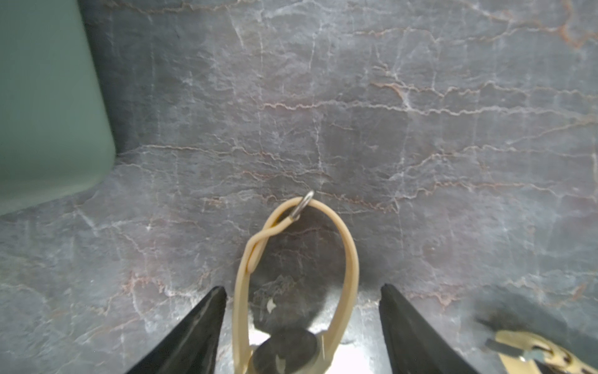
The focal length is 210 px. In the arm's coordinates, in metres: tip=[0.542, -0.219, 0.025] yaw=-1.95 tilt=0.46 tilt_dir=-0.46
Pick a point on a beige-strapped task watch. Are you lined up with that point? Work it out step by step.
Beige-strapped task watch: at (353, 269)
Where the gripper would land: (301, 288)
Gap right in the image ≈ 0.026 m
Gap up in the image ≈ 0.010 m
Image right, in the arm's axes = (cos(yaw), sin(yaw)) = (cos(-1.95), sin(-1.95)) = (-0.370, -0.929)
Image up, in the arm's axes = (-sin(yaw), cos(yaw)) = (0.929, -0.370)
Move = gap right × image right + gap up × image up = 0.026 × (-0.370, -0.929) + 0.010 × (0.929, -0.370) = (0.000, -0.028) m
Goal = tip + move = (0.542, -0.219) + (0.000, -0.028) = (0.542, -0.247) m
Length of the move = √(0.000² + (-0.028)²) = 0.028 m
Lined up (within 0.02 m)? 0.028 ≥ 0.02, so no
